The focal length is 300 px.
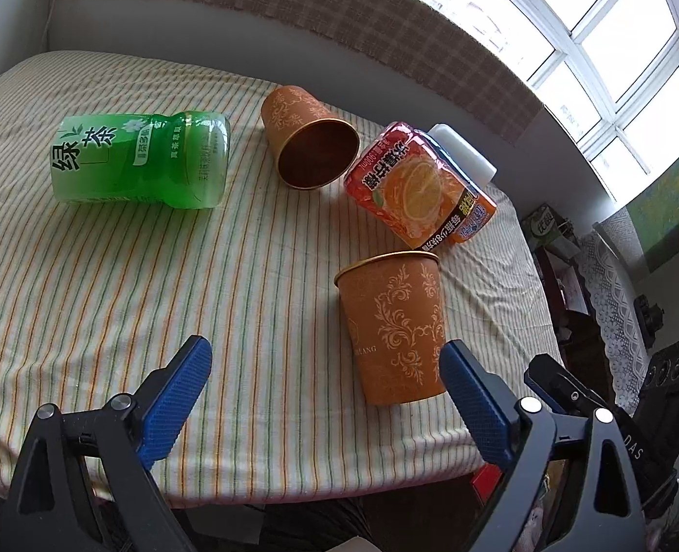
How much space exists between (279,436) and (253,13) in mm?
489

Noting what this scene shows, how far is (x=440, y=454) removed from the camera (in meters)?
0.19

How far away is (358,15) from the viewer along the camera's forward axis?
0.31 metres

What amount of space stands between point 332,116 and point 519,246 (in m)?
0.38

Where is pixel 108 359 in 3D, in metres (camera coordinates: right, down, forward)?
(-0.124, 0.048, 0.123)

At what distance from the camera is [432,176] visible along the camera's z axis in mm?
219

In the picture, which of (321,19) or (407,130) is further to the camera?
(321,19)

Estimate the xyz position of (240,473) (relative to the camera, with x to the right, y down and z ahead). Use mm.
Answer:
(-51, 107, 130)

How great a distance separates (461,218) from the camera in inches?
8.80

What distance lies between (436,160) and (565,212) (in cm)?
82.7

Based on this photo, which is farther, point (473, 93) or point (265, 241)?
point (473, 93)

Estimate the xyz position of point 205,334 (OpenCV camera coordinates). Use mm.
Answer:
(-77, 35, 159)

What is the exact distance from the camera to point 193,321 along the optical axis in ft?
0.52

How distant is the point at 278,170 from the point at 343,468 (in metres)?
0.22

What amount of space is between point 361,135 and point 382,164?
15.6 centimetres

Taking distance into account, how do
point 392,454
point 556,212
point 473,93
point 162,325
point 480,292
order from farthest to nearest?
point 556,212 → point 473,93 → point 480,292 → point 392,454 → point 162,325

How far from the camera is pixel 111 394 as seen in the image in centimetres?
11.5

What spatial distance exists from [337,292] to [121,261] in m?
0.15

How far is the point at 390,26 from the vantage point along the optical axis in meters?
0.33

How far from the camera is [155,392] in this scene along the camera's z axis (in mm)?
71

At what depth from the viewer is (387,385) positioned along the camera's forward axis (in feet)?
0.52

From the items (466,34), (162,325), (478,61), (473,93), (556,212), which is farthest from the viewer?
(556,212)

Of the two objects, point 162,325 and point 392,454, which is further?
point 392,454
